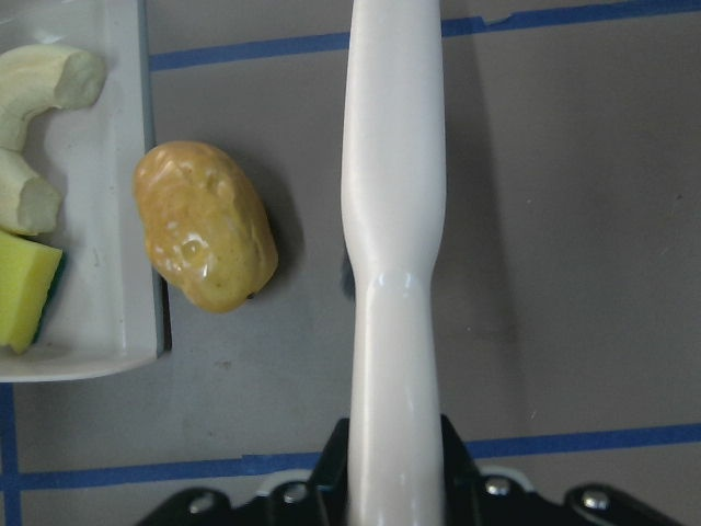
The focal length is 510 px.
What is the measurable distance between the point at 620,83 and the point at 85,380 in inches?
13.50

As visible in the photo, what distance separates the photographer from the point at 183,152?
0.825 ft

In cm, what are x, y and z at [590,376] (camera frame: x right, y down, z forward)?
(13.0, 6.1, 27.6)

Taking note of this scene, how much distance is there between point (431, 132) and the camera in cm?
16.4

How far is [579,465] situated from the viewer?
0.900 feet

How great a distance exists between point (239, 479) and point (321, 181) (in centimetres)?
17.3

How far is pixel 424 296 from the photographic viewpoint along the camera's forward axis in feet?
0.485

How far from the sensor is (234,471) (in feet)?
0.930

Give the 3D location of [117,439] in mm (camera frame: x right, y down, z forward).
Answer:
(-133, 99, 287)

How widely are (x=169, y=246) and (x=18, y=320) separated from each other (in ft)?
0.365

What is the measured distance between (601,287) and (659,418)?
0.251 ft

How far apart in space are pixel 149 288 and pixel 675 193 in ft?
0.973

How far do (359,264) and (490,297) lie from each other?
14.7cm

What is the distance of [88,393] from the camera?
28.9cm

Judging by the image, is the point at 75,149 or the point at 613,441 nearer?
the point at 613,441

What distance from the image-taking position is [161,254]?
0.798ft

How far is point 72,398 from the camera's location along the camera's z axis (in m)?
0.290

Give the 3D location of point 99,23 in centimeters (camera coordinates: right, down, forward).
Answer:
(-14.7, -14.0, 29.4)

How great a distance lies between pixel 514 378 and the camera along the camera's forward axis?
0.278 metres
